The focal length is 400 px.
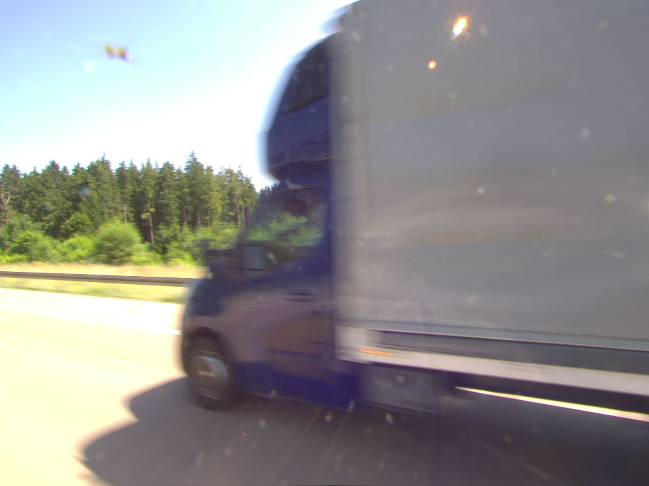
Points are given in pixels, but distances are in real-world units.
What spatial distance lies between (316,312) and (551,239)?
5.69ft

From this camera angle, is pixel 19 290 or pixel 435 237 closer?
pixel 435 237

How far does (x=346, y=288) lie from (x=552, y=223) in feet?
4.88

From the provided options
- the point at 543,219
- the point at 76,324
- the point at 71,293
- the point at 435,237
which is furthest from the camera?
the point at 71,293

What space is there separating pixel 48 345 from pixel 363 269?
625 cm

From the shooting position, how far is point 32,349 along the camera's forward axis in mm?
6377

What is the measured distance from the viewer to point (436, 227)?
2.65 m

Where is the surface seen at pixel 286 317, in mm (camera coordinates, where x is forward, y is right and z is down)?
(3263, -305, 592)

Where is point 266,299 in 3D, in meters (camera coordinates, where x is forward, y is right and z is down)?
(3.41, -0.49, 0.46)

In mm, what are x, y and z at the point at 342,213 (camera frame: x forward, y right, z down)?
(3096, 142, -219)

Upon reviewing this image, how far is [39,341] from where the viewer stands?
22.9ft

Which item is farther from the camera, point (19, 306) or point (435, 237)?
point (19, 306)

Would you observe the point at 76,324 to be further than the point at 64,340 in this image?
Yes

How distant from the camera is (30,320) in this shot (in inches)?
367

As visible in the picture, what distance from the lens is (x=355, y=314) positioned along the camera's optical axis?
2.92 metres

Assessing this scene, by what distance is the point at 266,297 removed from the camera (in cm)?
355

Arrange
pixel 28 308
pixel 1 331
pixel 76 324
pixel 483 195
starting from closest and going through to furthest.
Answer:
pixel 483 195, pixel 1 331, pixel 76 324, pixel 28 308

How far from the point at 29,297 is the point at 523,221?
55.1 ft

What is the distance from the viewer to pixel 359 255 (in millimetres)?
2948

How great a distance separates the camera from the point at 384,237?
4457 mm

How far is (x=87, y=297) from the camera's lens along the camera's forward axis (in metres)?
14.3

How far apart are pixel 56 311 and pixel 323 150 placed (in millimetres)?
10642

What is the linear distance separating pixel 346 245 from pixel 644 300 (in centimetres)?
188
